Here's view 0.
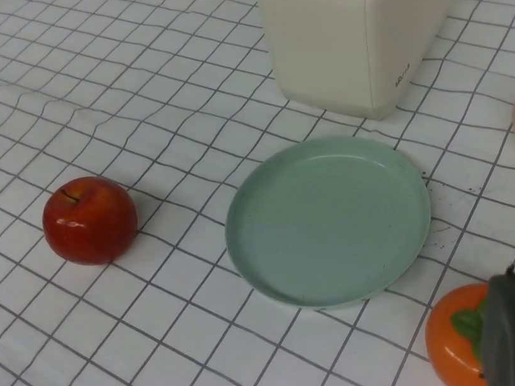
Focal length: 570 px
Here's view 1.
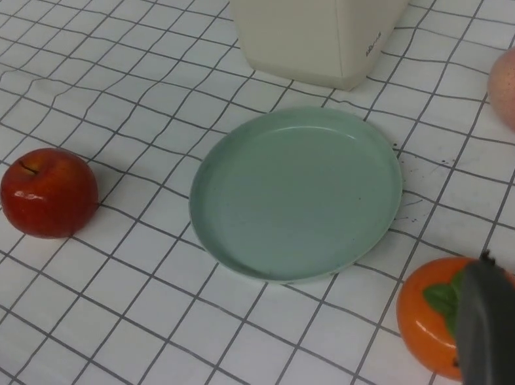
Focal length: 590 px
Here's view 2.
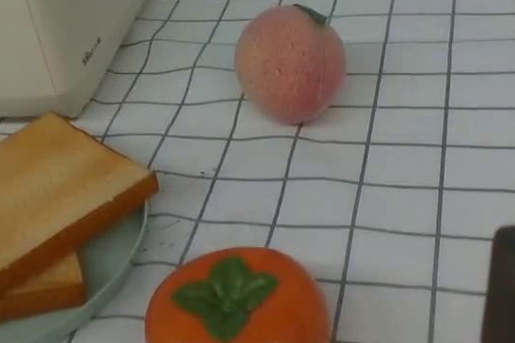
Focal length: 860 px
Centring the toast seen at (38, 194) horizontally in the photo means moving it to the right.
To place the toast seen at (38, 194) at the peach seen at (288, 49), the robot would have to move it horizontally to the right in the image.
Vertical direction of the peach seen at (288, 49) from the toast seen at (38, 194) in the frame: up
